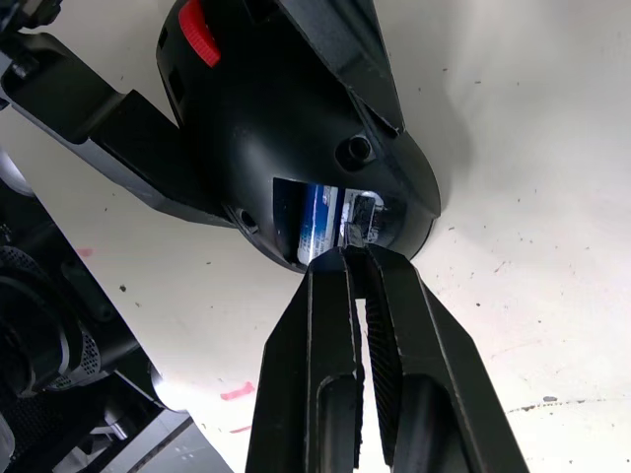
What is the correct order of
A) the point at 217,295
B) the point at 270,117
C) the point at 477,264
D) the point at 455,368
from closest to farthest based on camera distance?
the point at 455,368 < the point at 270,117 < the point at 477,264 < the point at 217,295

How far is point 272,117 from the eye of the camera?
0.329ft

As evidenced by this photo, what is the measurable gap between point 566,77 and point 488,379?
9.0 cm

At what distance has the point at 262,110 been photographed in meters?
0.101

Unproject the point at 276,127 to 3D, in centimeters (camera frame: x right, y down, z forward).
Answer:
(-1.0, -2.7, 10.1)

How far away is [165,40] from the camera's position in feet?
0.378

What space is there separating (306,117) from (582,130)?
3.13 inches

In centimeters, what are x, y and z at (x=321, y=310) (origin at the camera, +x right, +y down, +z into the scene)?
(0.1, 1.4, 7.0)

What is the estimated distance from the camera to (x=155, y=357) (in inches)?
7.63

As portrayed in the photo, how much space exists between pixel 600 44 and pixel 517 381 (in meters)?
0.114

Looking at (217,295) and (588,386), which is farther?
(217,295)

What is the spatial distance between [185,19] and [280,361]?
9.0cm

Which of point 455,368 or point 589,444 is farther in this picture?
point 589,444

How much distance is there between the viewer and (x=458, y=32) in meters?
0.110

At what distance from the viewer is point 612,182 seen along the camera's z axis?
4.38 inches

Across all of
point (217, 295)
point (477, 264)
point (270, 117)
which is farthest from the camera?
point (217, 295)

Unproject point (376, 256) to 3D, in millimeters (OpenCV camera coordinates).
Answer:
(14, 6, 90)

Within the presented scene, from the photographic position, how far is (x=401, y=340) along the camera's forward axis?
63 mm

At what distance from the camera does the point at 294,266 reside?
133 millimetres

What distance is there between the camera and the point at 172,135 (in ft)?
0.378

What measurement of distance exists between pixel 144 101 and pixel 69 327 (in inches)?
9.77

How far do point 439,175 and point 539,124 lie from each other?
0.104 ft
